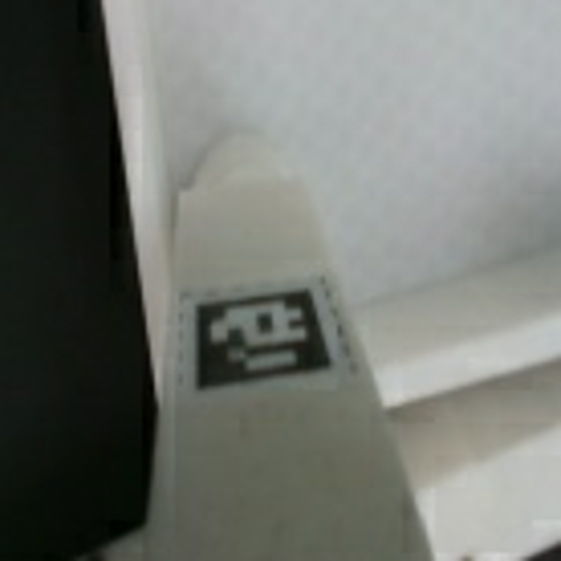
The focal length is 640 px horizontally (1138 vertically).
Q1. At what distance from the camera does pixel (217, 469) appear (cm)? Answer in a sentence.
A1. The camera is separated from pixel (217, 469) by 8.3 cm.

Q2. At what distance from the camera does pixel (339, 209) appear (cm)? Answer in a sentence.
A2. The camera is separated from pixel (339, 209) by 18.5 cm.

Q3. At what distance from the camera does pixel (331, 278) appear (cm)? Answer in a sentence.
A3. The camera is separated from pixel (331, 278) by 12.0 cm.

